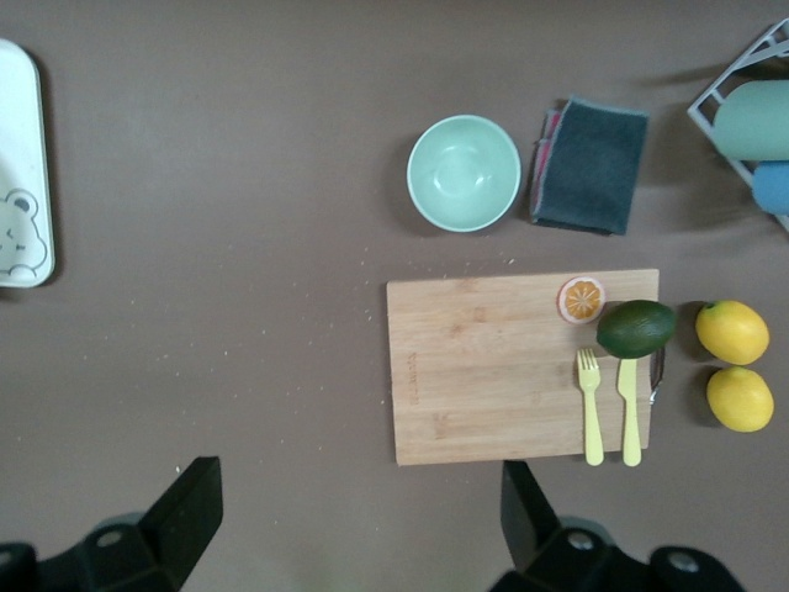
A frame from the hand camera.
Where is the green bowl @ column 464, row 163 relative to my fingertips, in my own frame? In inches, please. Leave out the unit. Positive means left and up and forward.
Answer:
(-3.5, 6.6, 15.5)
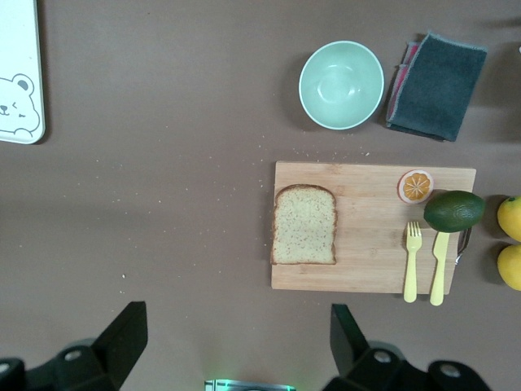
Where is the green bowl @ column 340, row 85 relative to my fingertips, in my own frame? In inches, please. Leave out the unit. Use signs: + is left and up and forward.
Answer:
(-5.2, 7.6, 13.4)
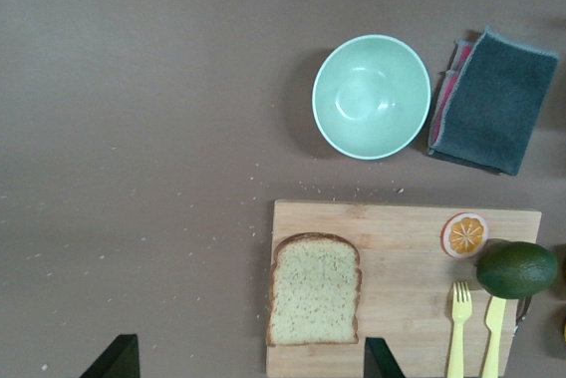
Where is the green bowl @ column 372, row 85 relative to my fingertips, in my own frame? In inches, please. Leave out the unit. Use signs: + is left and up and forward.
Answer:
(-4.4, 6.3, 10.6)
